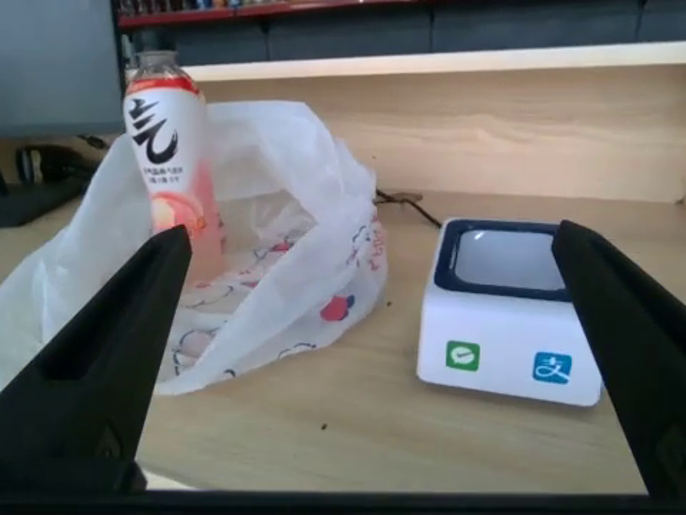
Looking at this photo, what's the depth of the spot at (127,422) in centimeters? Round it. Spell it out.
Eight centimetres.

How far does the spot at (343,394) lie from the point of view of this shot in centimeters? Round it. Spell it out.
Twenty-nine centimetres.

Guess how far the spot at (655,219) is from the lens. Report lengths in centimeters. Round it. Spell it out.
Fifty-three centimetres.

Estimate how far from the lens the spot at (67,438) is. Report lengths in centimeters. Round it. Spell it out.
Seven centimetres.

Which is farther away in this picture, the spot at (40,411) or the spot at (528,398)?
The spot at (528,398).

